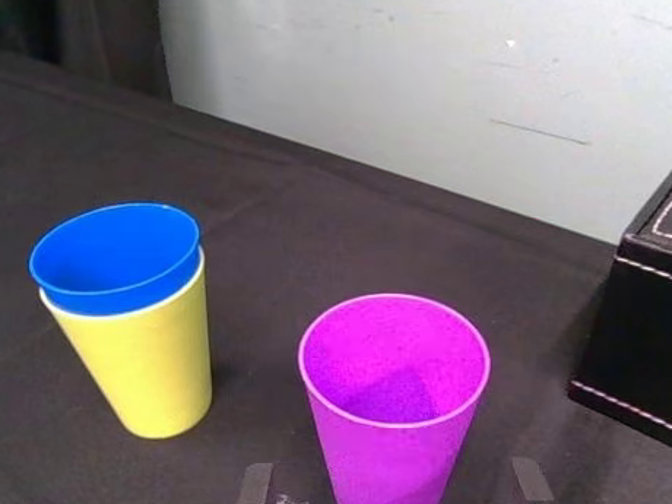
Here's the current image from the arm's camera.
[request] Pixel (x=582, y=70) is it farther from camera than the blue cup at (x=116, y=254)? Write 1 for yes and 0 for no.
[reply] 1
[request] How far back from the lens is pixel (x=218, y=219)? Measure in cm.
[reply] 42.1 cm
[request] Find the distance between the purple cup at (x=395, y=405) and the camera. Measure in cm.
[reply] 24.2 cm
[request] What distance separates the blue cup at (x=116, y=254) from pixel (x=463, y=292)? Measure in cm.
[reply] 19.6 cm
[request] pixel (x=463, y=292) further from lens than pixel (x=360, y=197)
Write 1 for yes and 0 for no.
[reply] 0
